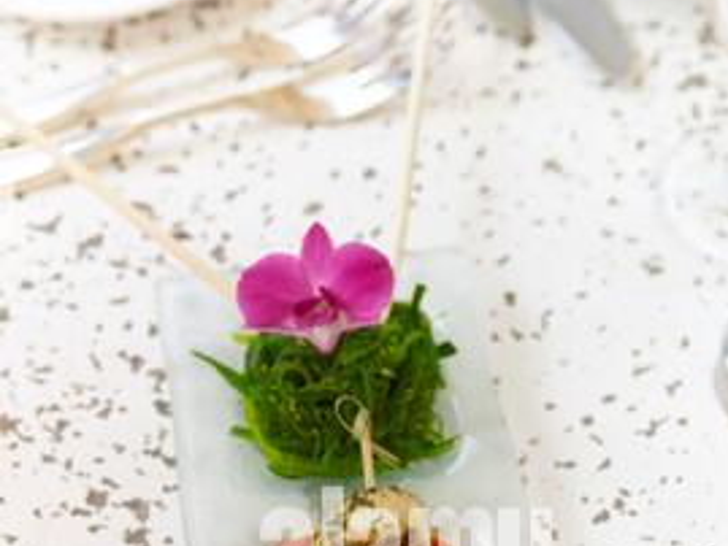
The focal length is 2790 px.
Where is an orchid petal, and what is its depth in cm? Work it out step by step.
Position in the image: (361, 282)
Opposite edges: (353, 244), (372, 323)
Span in the image = sqrt((372 - 353)**2 + (323 - 244)**2) = 81 px
Actual span ~ 3.1 cm
Depth = focal length * actual span / span in the image = 2790 * 3.1 / 81 = 106.8 cm
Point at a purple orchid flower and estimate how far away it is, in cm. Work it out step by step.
Position in the image: (317, 290)
Opposite edges: (239, 301), (393, 279)
Span in the image = sqrt((393 - 239)**2 + (301 - 279)**2) = 156 px
Actual span ~ 6.0 cm
Depth = focal length * actual span / span in the image = 2790 * 6.0 / 156 = 107.3 cm
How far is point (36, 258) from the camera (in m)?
1.170
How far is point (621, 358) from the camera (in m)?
1.144
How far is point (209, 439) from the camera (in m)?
1.083
